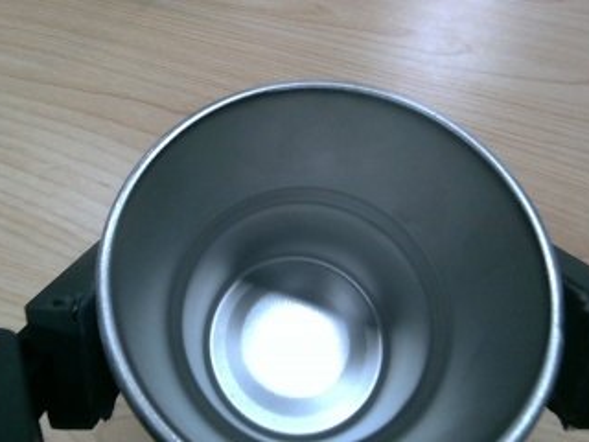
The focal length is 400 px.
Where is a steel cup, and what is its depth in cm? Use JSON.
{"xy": [324, 267], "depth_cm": 12.5}
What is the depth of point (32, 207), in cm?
16.4
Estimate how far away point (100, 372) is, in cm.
7.1
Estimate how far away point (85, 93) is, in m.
0.19
